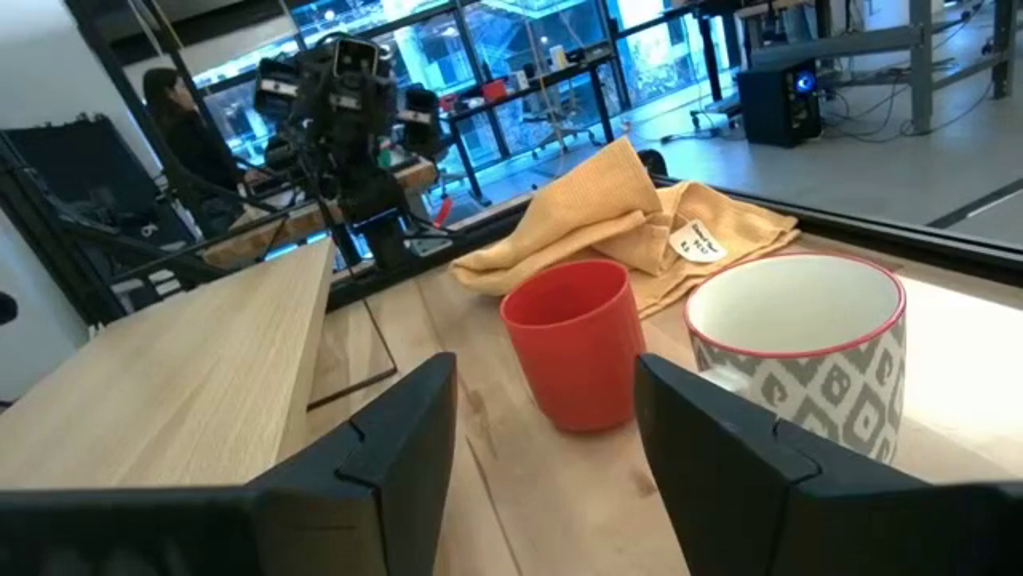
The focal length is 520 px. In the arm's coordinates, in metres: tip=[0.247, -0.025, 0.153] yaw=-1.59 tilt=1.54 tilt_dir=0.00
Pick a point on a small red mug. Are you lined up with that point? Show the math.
Small red mug: pixel (579, 343)
Spot straight below the gripper: below the picture
Gap right in the picture ≈ 0.000 m
Gap up in the picture ≈ 0.173 m
Picture right, in the arm's axes = (cos(yaw), sin(yaw)) = (cos(-1.59), sin(-1.59)) = (-0.019, -1.000)
Picture up, in the arm's axes = (-sin(yaw), cos(yaw)) = (1.000, -0.019)
Move = gap right * picture right + gap up * picture up = 0.000 * (-0.019, -1.000) + 0.173 * (1.000, -0.019) = (0.173, -0.003) m
Goal = tip + move = (0.247, -0.025) + (0.173, -0.003) = (0.420, -0.028) m
Length of the move = sqrt(0.173^2 + (-0.003)^2) = 0.173 m
Lined up (within 0.02 m)? 0.173 >= 0.02, so no
